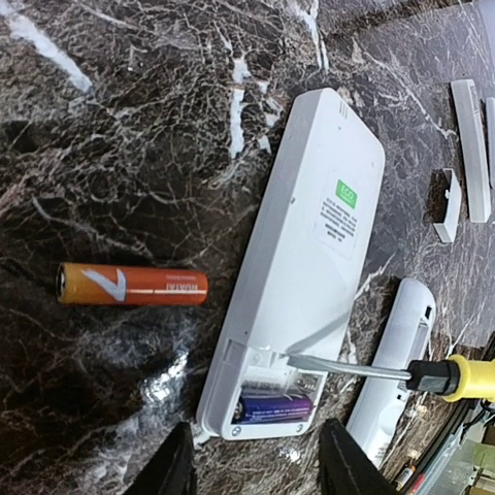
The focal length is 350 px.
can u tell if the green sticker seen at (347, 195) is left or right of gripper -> right
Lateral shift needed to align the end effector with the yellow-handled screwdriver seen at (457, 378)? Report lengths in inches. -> right by 3.0 inches
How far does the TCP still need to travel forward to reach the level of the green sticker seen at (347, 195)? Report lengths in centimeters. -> approx. 7.0 centimeters
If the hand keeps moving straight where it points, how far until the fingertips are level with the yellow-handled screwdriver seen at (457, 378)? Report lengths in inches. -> approx. 0.8 inches
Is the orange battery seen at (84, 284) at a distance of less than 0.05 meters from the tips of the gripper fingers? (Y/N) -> N
